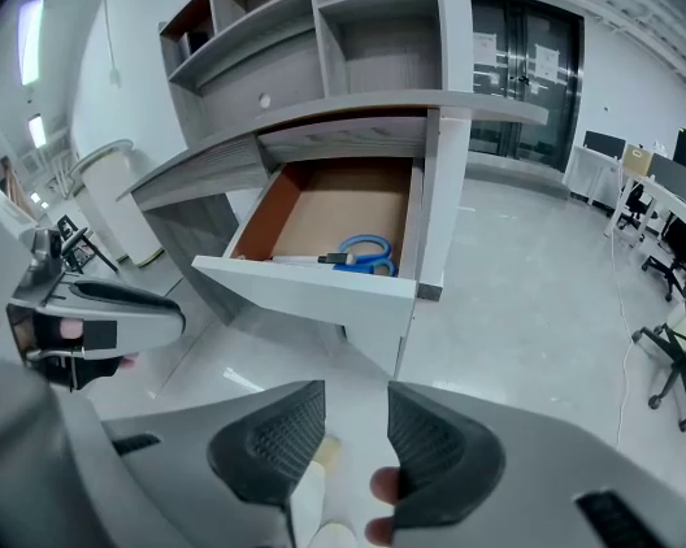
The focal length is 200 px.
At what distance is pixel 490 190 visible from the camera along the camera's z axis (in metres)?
1.752

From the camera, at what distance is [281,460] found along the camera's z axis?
6.6cm

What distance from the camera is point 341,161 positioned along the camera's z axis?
311mm

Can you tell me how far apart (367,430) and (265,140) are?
28.39 inches

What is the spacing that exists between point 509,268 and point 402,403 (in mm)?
1225

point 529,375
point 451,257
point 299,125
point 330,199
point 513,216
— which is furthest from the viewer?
point 513,216

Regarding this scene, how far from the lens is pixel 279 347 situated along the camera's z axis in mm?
759

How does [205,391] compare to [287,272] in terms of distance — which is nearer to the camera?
[287,272]

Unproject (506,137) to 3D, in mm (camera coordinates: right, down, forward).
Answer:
(2172, -1927, 1895)

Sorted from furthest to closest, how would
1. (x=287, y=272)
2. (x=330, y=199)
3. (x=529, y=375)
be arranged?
(x=529, y=375) → (x=330, y=199) → (x=287, y=272)

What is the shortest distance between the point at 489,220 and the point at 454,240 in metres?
0.511

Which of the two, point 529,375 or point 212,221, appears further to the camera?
point 212,221

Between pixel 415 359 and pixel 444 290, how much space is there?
1.269ft

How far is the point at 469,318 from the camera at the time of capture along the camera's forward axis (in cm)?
72.6

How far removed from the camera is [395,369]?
1.636 ft

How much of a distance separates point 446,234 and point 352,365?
570mm

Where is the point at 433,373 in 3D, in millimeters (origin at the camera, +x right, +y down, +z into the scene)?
(314, 346, 595)

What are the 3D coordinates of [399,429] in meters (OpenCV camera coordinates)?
(0.030, 0.085, 0.086)

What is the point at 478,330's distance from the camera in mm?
678

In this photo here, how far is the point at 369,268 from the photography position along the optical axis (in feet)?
0.608

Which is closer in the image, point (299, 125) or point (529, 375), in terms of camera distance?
point (299, 125)

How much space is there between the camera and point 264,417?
65 mm

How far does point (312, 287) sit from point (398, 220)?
14.8 cm
